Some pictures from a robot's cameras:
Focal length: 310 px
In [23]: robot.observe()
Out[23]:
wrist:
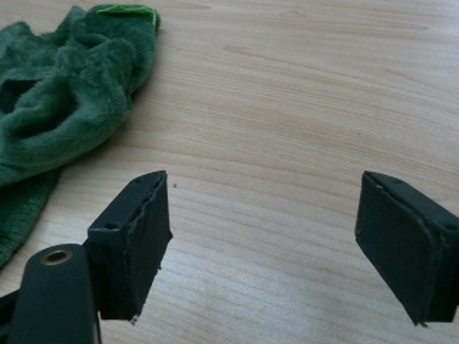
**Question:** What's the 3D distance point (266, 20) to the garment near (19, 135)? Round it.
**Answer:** roughly 20 cm

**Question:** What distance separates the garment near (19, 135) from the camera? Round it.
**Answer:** Looks like 15 cm.

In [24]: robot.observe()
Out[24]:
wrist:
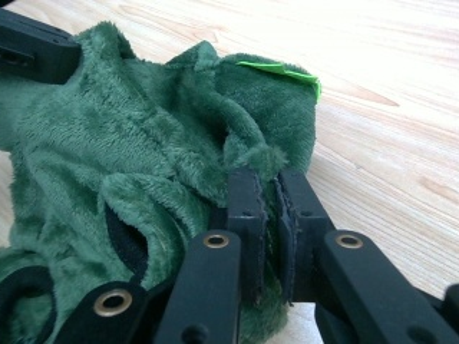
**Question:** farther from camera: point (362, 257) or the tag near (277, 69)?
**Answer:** My answer is the tag near (277, 69).

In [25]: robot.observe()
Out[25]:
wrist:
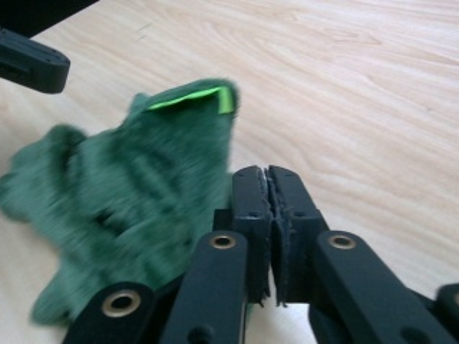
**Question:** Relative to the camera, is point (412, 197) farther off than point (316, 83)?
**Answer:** No

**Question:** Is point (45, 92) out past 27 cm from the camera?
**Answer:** No

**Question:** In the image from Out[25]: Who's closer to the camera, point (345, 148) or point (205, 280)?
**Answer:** Point (205, 280), by the look of it.

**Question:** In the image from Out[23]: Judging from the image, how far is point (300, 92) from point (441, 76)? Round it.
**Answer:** I get 9 cm.

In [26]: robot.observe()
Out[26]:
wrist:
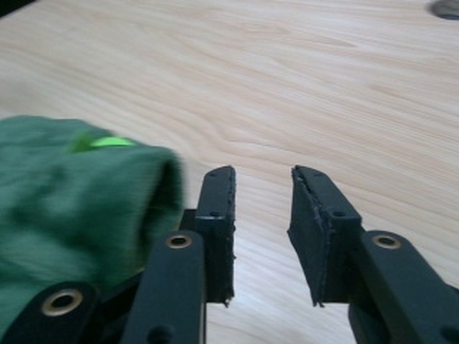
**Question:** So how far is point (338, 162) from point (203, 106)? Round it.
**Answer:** roughly 12 cm

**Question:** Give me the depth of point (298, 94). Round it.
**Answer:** Maybe 26 cm.

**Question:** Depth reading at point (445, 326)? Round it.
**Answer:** Approximately 4 cm.

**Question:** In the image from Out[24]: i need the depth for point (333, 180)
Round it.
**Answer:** Around 19 cm.

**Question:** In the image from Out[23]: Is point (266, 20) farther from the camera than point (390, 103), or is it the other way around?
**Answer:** Point (266, 20), I'd say.

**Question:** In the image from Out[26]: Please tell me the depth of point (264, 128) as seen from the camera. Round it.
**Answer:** Its depth is about 24 cm.

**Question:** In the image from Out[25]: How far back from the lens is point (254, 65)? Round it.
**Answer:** Around 31 cm.

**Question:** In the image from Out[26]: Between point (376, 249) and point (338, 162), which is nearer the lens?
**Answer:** It looks like point (376, 249) is nearer.

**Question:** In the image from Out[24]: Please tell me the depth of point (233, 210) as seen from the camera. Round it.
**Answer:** Roughly 8 cm.

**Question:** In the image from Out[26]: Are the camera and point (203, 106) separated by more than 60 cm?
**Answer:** No

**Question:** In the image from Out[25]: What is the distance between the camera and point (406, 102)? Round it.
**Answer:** 24 cm from the camera.

